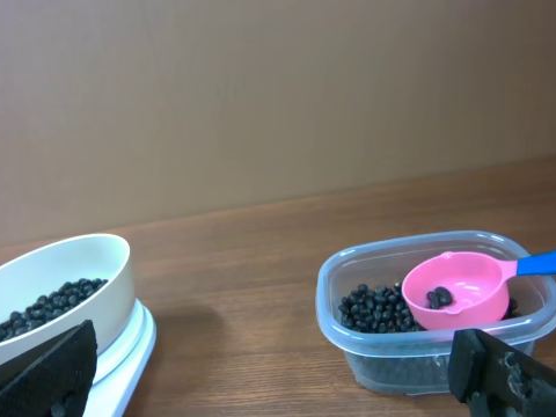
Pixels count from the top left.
| the surface at (360, 235)/the surface at (100, 394) closer to camera | the surface at (100, 394) |
| closest to lens, the surface at (498, 57) or the surface at (99, 126) | the surface at (498, 57) |
| camera-to-surface at (353, 214) distance | 538 mm |
| depth to the surface at (392, 72) | 543 mm |
| Euclidean the surface at (197, 287)–the surface at (498, 57) | 517 mm |
| Distance (the surface at (360, 235), the surface at (99, 126)) | 452 mm |
